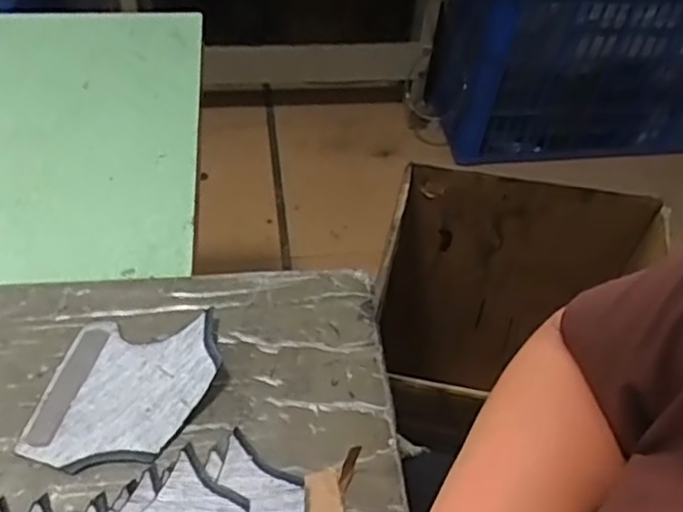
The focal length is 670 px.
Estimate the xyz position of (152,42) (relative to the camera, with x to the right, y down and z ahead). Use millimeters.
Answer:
(-223, -251, 783)

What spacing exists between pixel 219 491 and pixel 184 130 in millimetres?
413

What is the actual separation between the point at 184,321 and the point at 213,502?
0.453 feet

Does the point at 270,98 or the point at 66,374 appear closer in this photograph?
the point at 66,374

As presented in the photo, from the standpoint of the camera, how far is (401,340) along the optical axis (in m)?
1.054

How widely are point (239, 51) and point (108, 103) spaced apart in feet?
3.812

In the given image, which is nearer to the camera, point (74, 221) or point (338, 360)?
point (338, 360)

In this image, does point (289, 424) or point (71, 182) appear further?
point (71, 182)

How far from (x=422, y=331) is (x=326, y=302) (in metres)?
0.562

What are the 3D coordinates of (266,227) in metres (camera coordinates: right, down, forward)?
(-0.180, -0.068, 1.603)

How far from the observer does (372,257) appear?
1.562 metres

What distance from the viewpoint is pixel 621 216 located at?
2.694ft

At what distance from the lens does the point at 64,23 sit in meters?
0.791

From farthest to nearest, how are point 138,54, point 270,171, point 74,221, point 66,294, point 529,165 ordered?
1. point 529,165
2. point 270,171
3. point 138,54
4. point 74,221
5. point 66,294

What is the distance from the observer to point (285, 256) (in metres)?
1.593

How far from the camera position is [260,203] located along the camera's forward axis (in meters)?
1.630

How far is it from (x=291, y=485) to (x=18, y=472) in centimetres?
17.0

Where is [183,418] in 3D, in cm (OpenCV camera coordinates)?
(-10.2, 10.5, 42.8)

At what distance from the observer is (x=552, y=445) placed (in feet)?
1.035

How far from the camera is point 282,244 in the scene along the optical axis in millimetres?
1594

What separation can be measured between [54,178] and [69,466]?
0.320 m

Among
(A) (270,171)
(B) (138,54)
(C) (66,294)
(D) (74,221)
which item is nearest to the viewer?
(C) (66,294)

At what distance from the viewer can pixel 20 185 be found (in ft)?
2.064
